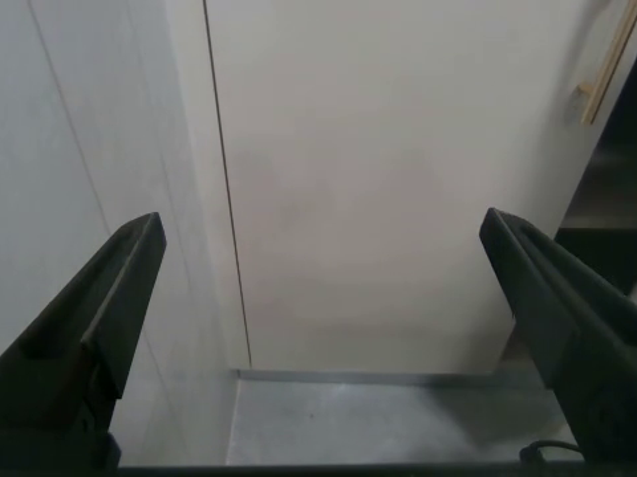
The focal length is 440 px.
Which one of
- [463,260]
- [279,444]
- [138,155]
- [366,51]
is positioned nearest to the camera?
[138,155]

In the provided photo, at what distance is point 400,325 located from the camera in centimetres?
63.2

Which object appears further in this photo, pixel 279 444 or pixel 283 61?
pixel 279 444

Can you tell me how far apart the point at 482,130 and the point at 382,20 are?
15.4cm

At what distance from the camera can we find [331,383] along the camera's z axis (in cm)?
78.7

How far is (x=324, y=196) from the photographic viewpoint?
489mm

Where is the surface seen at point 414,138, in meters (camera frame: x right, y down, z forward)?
(0.098, -0.103, 0.450)

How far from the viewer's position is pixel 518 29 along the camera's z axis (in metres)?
0.390

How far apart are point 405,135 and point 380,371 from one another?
1.340 ft

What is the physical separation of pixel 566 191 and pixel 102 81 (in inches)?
18.93

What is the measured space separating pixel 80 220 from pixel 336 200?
0.309 metres

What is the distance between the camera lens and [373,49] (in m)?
0.393

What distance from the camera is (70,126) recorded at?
213 millimetres

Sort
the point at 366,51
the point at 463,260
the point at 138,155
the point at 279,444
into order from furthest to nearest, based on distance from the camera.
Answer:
the point at 279,444, the point at 463,260, the point at 366,51, the point at 138,155

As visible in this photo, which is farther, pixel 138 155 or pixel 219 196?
pixel 219 196

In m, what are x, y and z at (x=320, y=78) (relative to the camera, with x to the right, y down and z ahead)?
(0.001, -0.149, 0.406)

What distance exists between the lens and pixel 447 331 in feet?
2.124

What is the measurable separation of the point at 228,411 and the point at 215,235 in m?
0.334

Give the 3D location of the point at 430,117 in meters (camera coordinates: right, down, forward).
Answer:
(0.111, -0.121, 0.437)

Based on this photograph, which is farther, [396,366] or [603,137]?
[396,366]

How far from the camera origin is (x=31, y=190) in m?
0.183

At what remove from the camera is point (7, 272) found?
17.0cm

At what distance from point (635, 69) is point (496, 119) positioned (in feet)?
0.416
